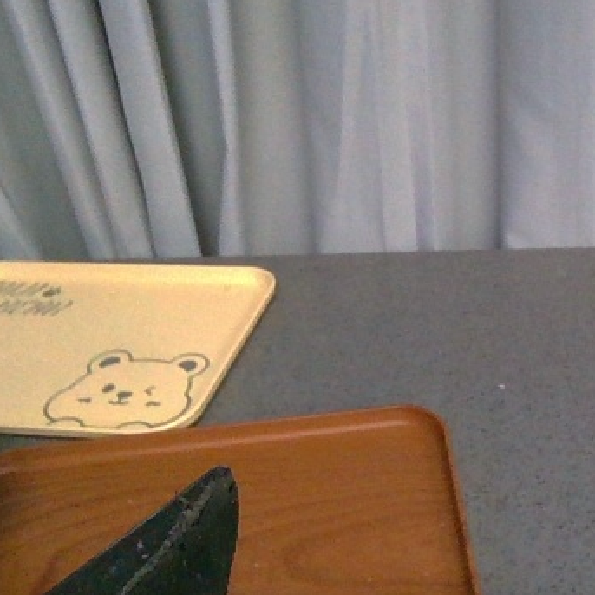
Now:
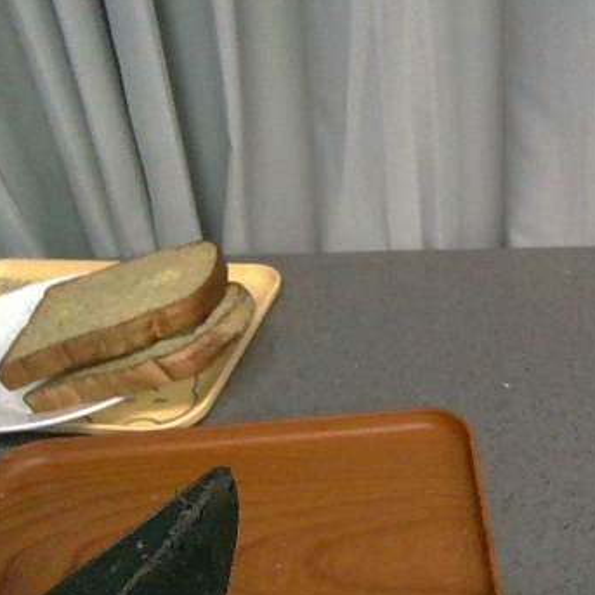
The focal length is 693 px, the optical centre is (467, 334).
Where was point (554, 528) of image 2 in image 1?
[548, 527]
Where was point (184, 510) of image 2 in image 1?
on the gripper
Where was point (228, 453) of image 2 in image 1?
[217, 454]
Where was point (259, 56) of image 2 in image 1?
[254, 58]
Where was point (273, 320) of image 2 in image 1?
[268, 321]
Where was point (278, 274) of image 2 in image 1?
[273, 277]
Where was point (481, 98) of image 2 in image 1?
[476, 99]
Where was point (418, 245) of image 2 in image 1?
[414, 246]
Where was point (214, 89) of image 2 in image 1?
[209, 91]
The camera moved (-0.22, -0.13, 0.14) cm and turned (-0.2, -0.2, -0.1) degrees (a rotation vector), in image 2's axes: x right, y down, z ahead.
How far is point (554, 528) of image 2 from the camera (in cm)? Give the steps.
Match in image 1: (548, 527)
Lens distortion: small
Corrected for the turn = (548, 527) rotated by (0.2, 0.2, 0.1) degrees = (550, 525)
Parallax in x = 550 - 554 = -4 px, too small to triangulate
Depth: about 39.5 cm
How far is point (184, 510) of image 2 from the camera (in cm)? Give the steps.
Match in image 1: it moves with the camera, so can't triangulate
Depth: about 8.6 cm
